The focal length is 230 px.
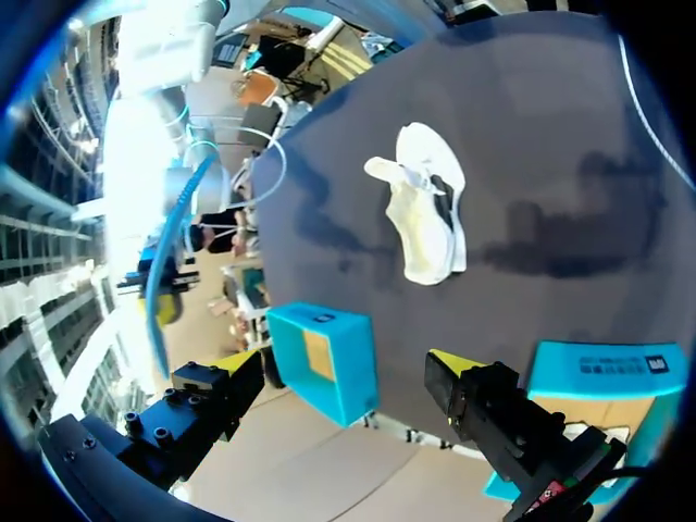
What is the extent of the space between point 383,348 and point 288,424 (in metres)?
1.899

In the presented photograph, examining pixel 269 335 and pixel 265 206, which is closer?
pixel 265 206

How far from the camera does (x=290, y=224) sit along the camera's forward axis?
80.0cm

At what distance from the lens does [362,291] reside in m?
0.587

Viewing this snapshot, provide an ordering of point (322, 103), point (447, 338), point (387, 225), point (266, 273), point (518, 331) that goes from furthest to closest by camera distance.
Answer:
point (266, 273) → point (322, 103) → point (387, 225) → point (447, 338) → point (518, 331)

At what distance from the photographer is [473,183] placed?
0.336 metres

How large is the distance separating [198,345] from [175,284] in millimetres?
2427

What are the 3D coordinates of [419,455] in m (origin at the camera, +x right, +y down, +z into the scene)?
(0.527, 1.354, 1.180)

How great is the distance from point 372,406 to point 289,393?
2018mm

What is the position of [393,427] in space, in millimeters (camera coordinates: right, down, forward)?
(418, 1428, 1649)

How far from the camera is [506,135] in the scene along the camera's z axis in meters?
0.267

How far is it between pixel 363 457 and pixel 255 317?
1.415 meters

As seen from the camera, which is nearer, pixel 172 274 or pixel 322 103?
pixel 172 274

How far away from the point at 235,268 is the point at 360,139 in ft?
6.604

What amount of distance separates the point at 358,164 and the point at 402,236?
26.0 cm

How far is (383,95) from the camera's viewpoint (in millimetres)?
421

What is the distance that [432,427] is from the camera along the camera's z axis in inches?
18.56

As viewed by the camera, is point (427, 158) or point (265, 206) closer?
point (427, 158)

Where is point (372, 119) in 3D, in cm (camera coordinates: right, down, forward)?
(6.3, -34.9, 46.1)

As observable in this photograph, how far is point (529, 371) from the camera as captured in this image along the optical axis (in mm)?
290

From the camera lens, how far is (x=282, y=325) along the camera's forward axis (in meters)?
0.799

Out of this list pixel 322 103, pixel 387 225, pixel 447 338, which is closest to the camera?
pixel 447 338

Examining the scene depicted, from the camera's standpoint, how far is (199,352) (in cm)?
207.3
